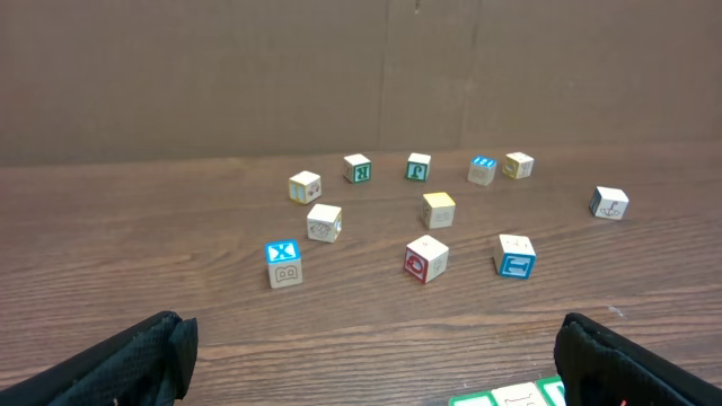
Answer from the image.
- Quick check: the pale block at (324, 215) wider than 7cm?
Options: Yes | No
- No
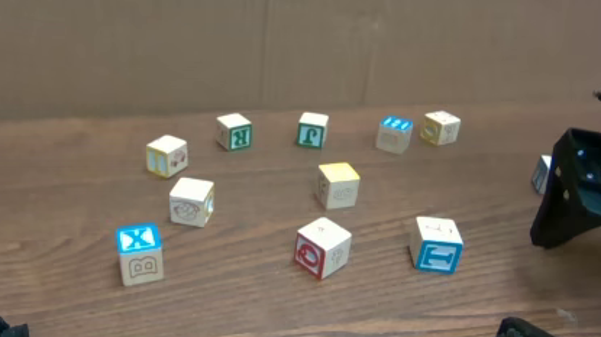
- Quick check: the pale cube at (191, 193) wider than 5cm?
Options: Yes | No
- No
